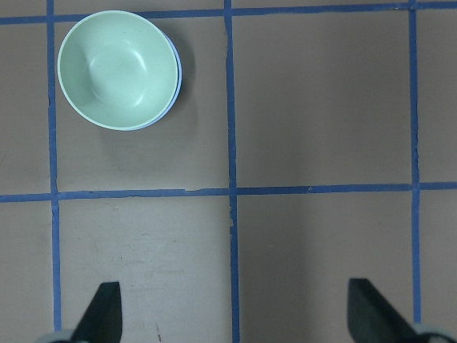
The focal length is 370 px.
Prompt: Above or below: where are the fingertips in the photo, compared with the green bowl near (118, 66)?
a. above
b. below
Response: b.

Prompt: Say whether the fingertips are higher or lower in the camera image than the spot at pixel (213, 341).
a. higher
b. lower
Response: a.

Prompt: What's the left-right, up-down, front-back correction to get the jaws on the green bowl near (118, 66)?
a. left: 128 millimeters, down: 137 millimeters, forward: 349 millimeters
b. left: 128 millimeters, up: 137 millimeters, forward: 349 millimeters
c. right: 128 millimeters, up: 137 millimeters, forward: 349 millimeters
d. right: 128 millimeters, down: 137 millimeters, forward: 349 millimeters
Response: b.

